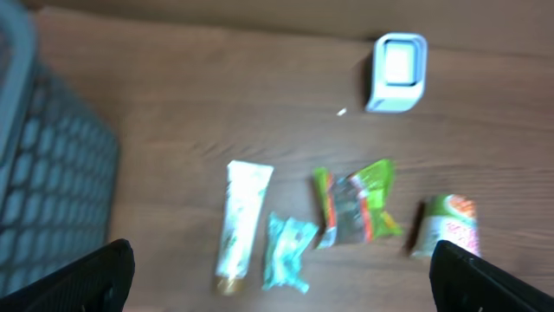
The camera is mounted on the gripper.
Query: sideways offset the tube at (248, 176) vs gripper
a: left 2 inches
b: right 2 inches
Result: a: left 2 inches
Query: I'm aiming for the teal packet at (291, 233): left or right from here?
a: left
b: right
Result: b: right
Query: find the forward offset of the teal packet at (291, 233) from the fingertips along the approach axis
a: 11 inches
b: 22 inches
c: 42 inches
Result: a: 11 inches
